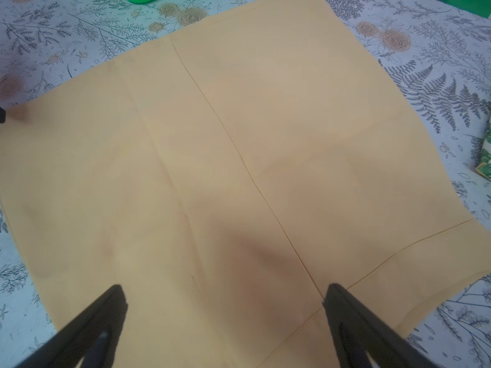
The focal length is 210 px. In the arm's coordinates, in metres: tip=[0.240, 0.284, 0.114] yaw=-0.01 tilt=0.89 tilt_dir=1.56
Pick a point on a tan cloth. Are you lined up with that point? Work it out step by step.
Tan cloth: pixel (226, 174)
Going straight down, the gripper lands at: (226, 289)
Error right in the picture ≈ -0.002 m
Error up in the picture ≈ 0.106 m
Picture right, in the arm's axes = (cos(yaw), sin(yaw)) = (cos(-0.01), sin(-0.01)) = (1.000, -0.010)
Picture up, in the arm's axes = (-sin(yaw), cos(yaw)) = (0.010, 1.000)
Move = error right × picture right + error up × picture up = -0.002 × (1.000, -0.010) + 0.106 × (0.010, 1.000) = (-0.001, 0.106) m
Target = tip + move = (0.240, 0.284) + (-0.001, 0.106) = (0.239, 0.390) m
Length of the move = √((-0.001)² + 0.106²) = 0.106 m
Lined up (within 0.02 m)? 0.106 ≥ 0.02, so no
